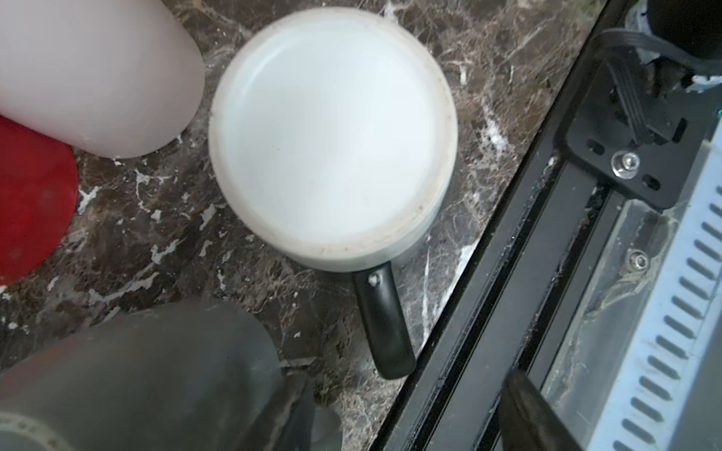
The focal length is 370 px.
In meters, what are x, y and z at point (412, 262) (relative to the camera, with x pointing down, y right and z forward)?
(0.018, 0.029, 0.197)

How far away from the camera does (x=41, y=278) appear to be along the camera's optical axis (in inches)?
8.11

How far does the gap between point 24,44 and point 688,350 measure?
310 millimetres

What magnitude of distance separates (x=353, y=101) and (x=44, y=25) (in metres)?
0.108

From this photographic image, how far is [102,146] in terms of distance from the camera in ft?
0.628

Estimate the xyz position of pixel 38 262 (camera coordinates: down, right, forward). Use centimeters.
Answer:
(1.5, -15.6, 20.4)

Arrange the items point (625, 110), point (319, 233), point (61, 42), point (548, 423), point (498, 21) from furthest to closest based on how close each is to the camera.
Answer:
point (498, 21), point (625, 110), point (61, 42), point (319, 233), point (548, 423)

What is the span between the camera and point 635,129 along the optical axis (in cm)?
17.6

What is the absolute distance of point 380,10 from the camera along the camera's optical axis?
20.8 centimetres

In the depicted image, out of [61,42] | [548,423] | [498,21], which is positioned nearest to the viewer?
[548,423]

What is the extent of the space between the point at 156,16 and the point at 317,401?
18.7 cm

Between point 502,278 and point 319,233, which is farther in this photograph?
point 502,278

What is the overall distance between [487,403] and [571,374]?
0.045 m

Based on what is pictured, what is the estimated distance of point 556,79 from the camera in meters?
0.200

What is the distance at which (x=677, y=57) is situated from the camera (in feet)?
0.526

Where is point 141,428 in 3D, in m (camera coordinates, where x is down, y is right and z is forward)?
(0.051, -0.059, 0.114)

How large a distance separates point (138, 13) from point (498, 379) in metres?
0.229

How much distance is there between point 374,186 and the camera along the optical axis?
0.320 ft

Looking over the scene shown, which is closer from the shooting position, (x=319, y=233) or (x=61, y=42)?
(x=319, y=233)

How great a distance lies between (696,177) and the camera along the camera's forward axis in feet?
0.612

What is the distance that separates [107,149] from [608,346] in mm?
270

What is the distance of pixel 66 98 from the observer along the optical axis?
0.496ft
